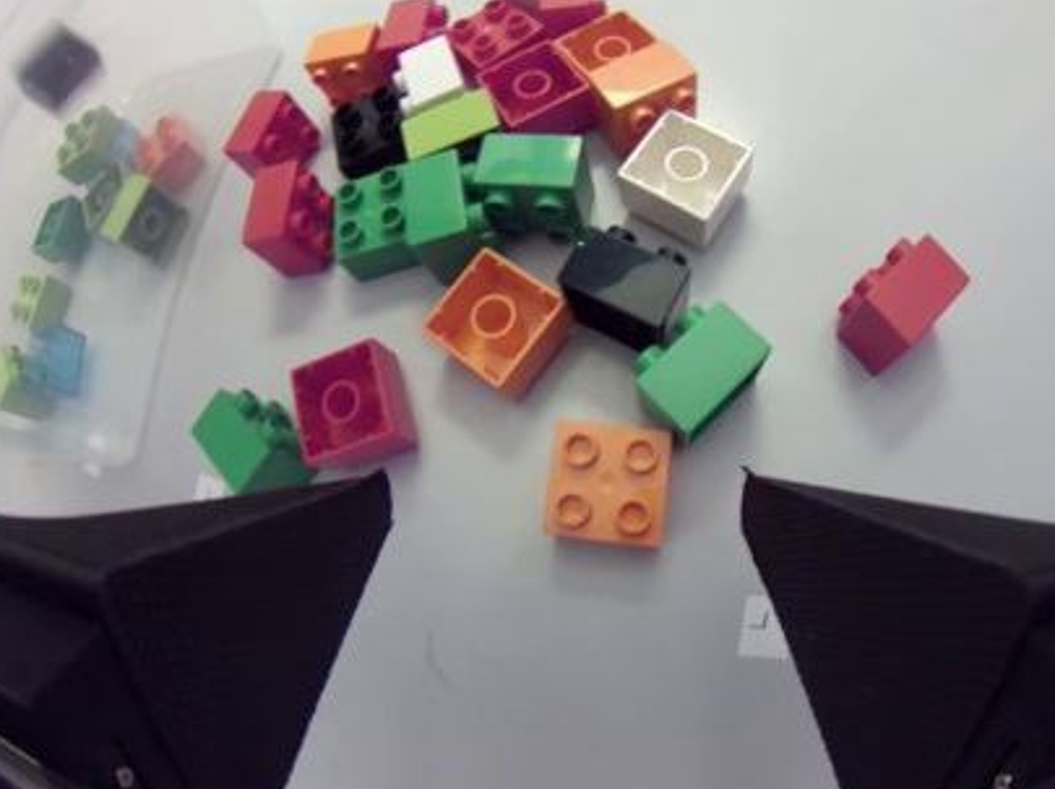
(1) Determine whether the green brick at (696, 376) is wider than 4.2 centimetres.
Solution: nope
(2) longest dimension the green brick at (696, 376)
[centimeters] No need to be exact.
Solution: It's about 3 centimetres long.
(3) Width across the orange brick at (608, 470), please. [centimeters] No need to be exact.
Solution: Best guess: 3 centimetres.
